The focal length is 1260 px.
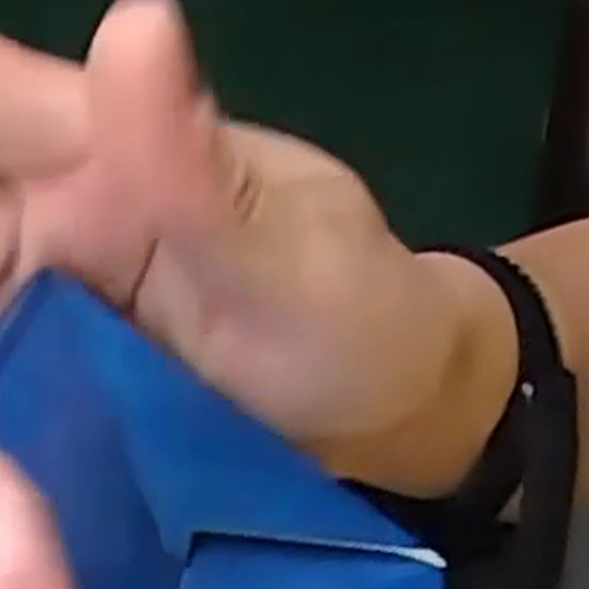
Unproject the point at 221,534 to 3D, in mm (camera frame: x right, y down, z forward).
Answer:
(-11, 35, 193)

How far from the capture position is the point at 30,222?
184mm

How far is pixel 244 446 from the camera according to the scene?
200mm

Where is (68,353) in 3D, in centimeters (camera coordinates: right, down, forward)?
(-3.2, 0.8, 18.2)

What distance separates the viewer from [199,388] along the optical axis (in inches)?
7.81

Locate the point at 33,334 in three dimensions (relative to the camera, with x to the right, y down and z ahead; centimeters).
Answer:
(-3.7, 0.6, 17.9)

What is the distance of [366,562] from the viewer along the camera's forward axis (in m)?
0.204

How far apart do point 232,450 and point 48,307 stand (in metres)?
0.038

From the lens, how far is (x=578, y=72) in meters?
1.080

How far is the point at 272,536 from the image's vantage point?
0.197m

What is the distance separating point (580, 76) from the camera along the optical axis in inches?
42.60

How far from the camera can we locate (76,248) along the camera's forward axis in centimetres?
18.8

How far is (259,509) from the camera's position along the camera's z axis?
197 millimetres
